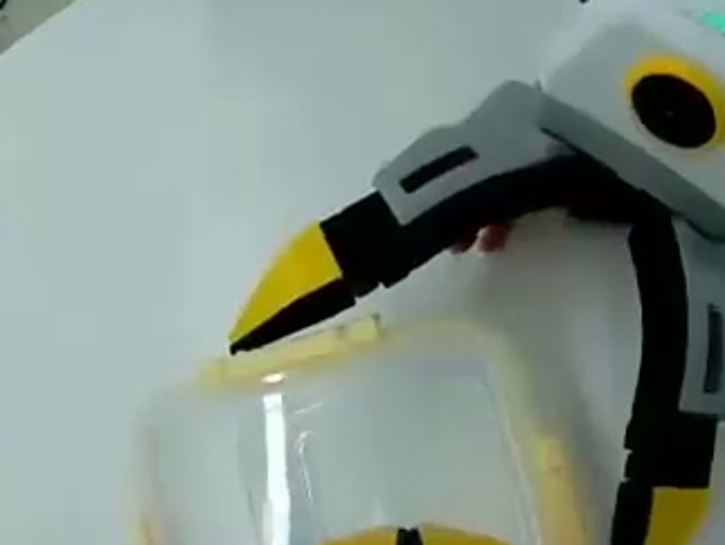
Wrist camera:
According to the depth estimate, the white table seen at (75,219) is 29.6 cm from the camera.
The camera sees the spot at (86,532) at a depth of 21.7 cm.
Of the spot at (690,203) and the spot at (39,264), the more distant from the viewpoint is the spot at (39,264).
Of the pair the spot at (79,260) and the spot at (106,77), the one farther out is the spot at (106,77).
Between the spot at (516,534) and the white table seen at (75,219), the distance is 33.5 cm.
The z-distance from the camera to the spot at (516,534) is 17.5 cm.
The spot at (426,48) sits 27.4 cm from the camera.
